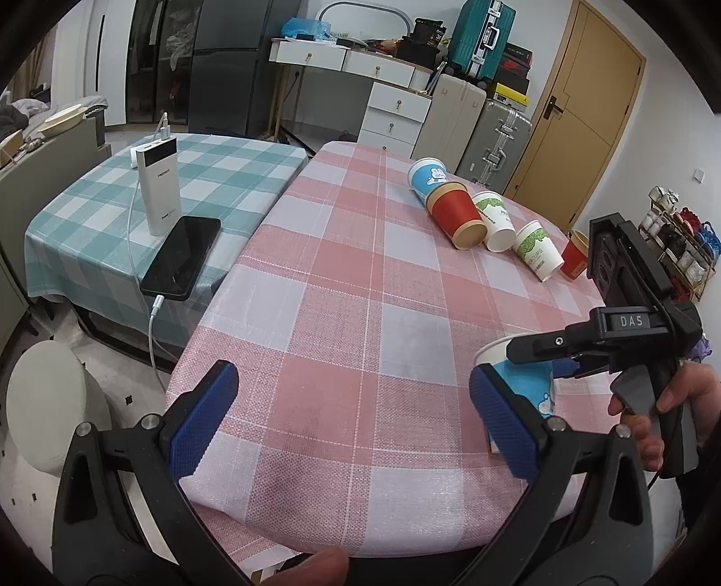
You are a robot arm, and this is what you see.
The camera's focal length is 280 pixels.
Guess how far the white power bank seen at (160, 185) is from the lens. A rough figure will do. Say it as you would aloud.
thirty-three centimetres
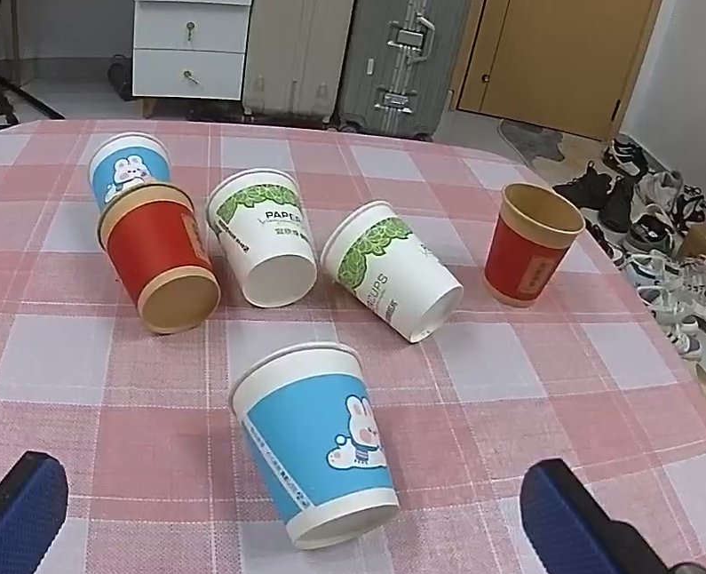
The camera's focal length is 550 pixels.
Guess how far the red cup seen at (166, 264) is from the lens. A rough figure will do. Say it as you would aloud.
thirty-two centimetres
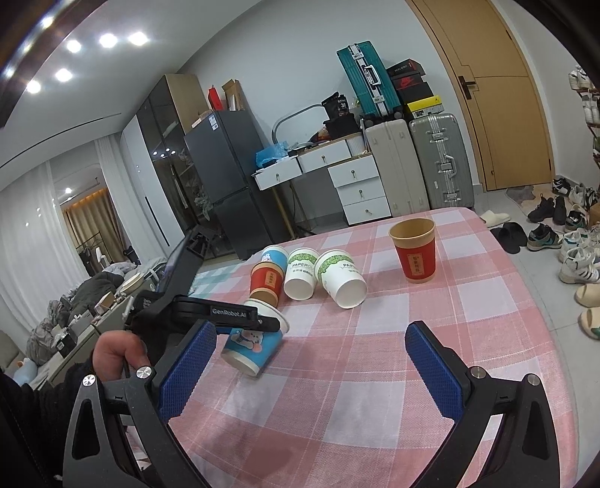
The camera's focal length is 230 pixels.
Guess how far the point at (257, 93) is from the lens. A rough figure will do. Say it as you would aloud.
one hundred ninety centimetres
